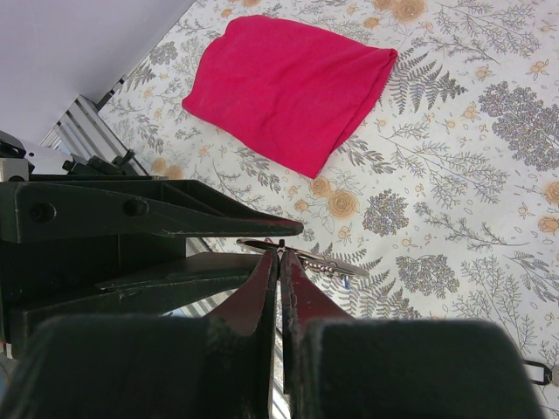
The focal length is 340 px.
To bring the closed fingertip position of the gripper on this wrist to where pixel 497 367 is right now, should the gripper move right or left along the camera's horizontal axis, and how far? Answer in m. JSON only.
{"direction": "right", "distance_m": 0.020}

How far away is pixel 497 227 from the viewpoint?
15.72 inches

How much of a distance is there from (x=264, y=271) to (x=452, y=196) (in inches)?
15.01

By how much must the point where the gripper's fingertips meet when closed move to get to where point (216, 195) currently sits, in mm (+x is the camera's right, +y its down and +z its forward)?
(-38, -29, 51)

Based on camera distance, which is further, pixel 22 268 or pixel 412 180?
pixel 412 180

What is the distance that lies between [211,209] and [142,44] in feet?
2.215

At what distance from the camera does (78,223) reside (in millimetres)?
129

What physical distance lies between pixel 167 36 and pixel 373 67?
0.428 metres

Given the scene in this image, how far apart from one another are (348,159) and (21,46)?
59.7 cm

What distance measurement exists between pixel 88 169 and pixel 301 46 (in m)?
0.361

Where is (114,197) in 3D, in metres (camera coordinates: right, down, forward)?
(-0.067, -0.006, 0.137)

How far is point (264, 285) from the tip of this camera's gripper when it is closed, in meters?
0.050

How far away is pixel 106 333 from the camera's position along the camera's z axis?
0.034 metres

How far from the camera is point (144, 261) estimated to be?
0.181 meters

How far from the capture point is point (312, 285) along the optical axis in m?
0.101

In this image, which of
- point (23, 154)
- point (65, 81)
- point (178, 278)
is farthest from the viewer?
point (65, 81)

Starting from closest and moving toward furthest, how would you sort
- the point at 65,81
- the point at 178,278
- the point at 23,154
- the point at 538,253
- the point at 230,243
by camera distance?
1. the point at 178,278
2. the point at 23,154
3. the point at 538,253
4. the point at 230,243
5. the point at 65,81

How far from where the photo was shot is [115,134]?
64.7 centimetres

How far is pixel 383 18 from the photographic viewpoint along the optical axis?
516 millimetres

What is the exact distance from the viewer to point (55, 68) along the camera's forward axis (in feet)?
2.117

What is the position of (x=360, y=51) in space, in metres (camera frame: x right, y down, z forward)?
(0.113, -0.236, 0.494)

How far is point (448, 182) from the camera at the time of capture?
1.409 ft

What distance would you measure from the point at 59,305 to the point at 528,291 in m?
0.437

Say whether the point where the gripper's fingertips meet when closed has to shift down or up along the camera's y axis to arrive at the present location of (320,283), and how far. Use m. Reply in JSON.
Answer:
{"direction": "down", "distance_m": 0.074}

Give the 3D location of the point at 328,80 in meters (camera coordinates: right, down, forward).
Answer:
(0.068, -0.196, 0.503)

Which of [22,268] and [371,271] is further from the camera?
[371,271]

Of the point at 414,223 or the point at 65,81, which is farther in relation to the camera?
the point at 65,81
